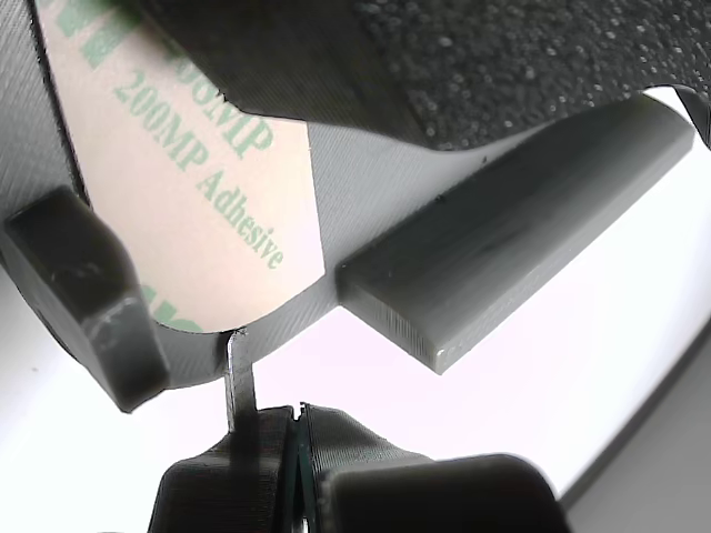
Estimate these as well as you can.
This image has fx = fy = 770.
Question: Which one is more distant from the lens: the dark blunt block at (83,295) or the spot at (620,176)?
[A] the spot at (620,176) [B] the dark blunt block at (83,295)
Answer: A

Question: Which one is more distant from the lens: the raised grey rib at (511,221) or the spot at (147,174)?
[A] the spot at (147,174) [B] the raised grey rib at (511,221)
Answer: B

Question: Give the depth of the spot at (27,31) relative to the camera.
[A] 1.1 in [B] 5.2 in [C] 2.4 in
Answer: C

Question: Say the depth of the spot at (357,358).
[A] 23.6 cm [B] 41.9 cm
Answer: A

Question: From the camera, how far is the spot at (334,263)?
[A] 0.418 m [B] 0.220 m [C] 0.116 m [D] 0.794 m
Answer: C

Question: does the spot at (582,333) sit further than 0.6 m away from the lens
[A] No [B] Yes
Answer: A

